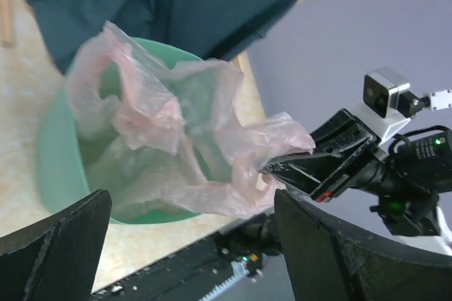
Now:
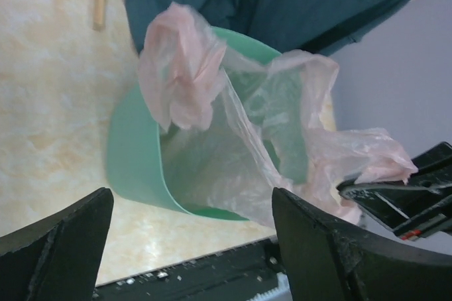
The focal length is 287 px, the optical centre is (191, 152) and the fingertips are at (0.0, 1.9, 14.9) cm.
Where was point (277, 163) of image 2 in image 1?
[206, 170]
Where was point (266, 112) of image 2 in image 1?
[192, 122]
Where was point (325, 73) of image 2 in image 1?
[233, 80]
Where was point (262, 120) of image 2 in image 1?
[190, 131]
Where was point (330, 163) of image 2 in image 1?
[242, 160]
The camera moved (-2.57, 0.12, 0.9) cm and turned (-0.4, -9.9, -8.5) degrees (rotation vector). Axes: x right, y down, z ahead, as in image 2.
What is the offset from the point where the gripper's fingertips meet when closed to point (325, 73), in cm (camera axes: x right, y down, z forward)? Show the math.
Match in image 1: (233, 80)
Lens distortion: small
Corrected for the turn = (233, 80) rotated by (0.4, 9.9, 8.5) degrees = (296, 86)
Disparity in x = 296 - 325 = -29 px
Pixels from centre = 296 - 191 = 105 px
Depth = (focal length * move right - pixels from centre * move ahead) / disparity = (287 * (-2.57) - 105 * 0.9) / (-29) = (-737.59 - 94.5) / (-29) = -832.09 / (-29) = 28.7 cm
Right of the camera = (x - centre x) * depth / focal length = (325 - 191) * 28.7 / 287 = 13.4 cm
Down from the camera = (y - centre y) * depth / focal length = (73 - 152) * 28.7 / 287 = -7.9 cm
From the fingertips = (right, down, depth) - fingertips = (13.4, -7.9, 28.7) - (0.0, 1.9, 14.9) = (13.4, -9.8, 13.8) cm
If I closed now, would that point be between the fingertips? no
